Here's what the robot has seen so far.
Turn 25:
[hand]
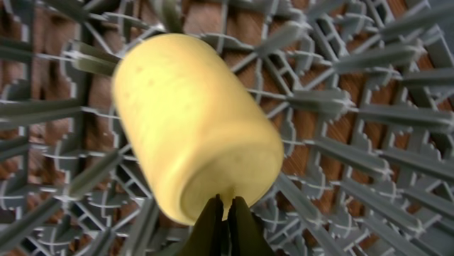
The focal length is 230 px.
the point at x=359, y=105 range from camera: 22 cm
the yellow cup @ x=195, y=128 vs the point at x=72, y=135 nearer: The yellow cup @ x=195, y=128
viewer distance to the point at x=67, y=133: 20 cm
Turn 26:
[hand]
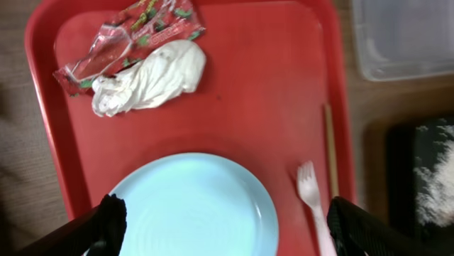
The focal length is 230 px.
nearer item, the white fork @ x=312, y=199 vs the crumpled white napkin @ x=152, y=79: The crumpled white napkin
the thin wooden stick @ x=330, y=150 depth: 28 cm
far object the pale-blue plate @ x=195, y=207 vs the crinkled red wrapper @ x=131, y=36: The pale-blue plate
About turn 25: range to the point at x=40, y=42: 19 cm
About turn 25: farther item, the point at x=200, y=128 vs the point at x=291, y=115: The point at x=291, y=115
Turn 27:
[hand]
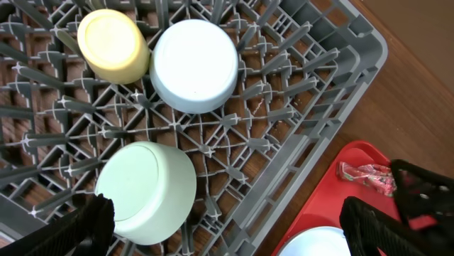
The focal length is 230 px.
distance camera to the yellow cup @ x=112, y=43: 22 cm
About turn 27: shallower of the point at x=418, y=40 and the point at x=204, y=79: The point at x=204, y=79
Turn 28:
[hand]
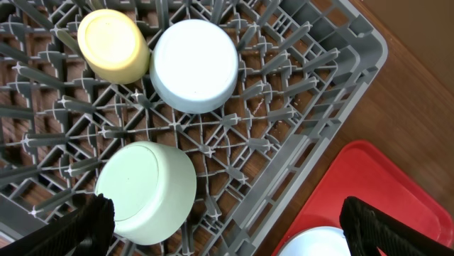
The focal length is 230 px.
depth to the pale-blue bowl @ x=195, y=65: 27 cm
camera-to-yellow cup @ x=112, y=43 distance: 22 cm
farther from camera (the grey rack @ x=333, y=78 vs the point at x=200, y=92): The grey rack @ x=333, y=78
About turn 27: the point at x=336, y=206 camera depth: 40 cm
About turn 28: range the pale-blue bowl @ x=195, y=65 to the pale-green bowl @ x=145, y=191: 15 cm
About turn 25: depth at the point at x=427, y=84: 20 cm
